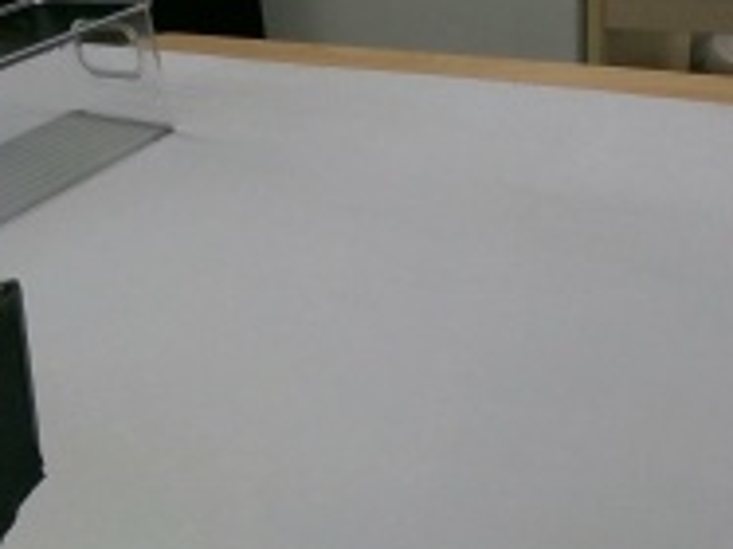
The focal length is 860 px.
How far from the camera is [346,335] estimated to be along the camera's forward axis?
0.956ft

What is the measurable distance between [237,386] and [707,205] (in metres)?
0.19

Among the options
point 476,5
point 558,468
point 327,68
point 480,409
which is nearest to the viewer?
point 558,468

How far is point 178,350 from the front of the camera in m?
0.30

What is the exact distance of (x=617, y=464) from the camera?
22.6 centimetres

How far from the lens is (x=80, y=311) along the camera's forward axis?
326mm

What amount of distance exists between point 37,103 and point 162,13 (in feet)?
3.73

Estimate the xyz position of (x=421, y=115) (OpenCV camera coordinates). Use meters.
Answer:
(0.029, -0.085, 0.458)

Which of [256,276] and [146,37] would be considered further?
[146,37]

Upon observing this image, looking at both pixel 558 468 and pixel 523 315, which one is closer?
pixel 558 468

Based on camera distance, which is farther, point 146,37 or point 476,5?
point 476,5

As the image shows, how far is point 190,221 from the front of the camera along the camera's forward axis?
0.38m

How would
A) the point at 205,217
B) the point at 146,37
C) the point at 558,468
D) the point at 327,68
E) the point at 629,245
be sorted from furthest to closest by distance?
the point at 327,68 → the point at 146,37 → the point at 205,217 → the point at 629,245 → the point at 558,468

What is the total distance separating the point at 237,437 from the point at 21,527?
0.06 m

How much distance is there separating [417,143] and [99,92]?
0.551ft

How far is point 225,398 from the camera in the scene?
0.27 m

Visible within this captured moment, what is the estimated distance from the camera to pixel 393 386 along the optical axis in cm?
26.5

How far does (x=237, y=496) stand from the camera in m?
0.23

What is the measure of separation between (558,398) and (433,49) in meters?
1.54

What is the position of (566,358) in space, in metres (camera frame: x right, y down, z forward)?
(0.061, 0.026, 0.266)

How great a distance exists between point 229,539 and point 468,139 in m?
0.26

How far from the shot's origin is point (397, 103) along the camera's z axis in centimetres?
47.2

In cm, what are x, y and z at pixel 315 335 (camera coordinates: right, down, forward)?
(-1.8, 2.1, 29.4)
